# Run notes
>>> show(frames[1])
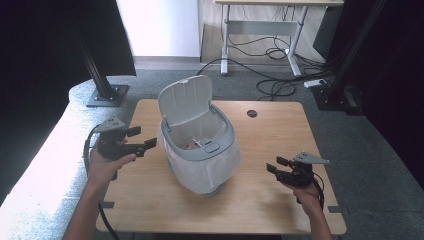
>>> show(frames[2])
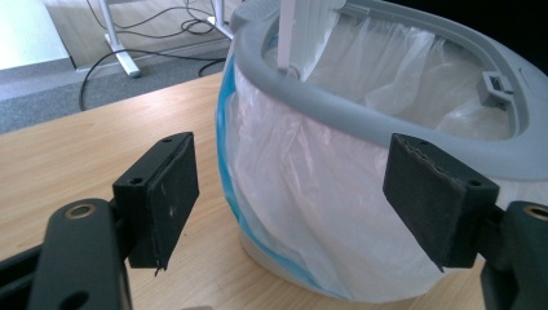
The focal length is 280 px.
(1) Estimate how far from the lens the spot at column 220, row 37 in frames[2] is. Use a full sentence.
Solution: Along the camera's viewing axis, the spot at column 220, row 37 in frames[2] is 1967 mm out.
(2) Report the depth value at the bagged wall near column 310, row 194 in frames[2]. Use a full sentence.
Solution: The camera sees the bagged wall near column 310, row 194 in frames[2] at a depth of 165 mm.
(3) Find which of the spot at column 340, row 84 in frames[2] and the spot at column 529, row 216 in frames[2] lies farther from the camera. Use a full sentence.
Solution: Seen from the camera, of the spot at column 340, row 84 in frames[2] and the spot at column 529, row 216 in frames[2] the further one is the spot at column 340, row 84 in frames[2].
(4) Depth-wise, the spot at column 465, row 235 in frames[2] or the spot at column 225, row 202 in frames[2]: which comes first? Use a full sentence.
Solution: Between the spot at column 465, row 235 in frames[2] and the spot at column 225, row 202 in frames[2], the one more in the foreground is the spot at column 465, row 235 in frames[2].
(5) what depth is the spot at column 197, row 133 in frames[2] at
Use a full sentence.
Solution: Judging by eye, the spot at column 197, row 133 in frames[2] is 461 mm from the camera.
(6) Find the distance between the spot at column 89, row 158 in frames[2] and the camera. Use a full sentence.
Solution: The camera is separated from the spot at column 89, row 158 in frames[2] by 401 mm.
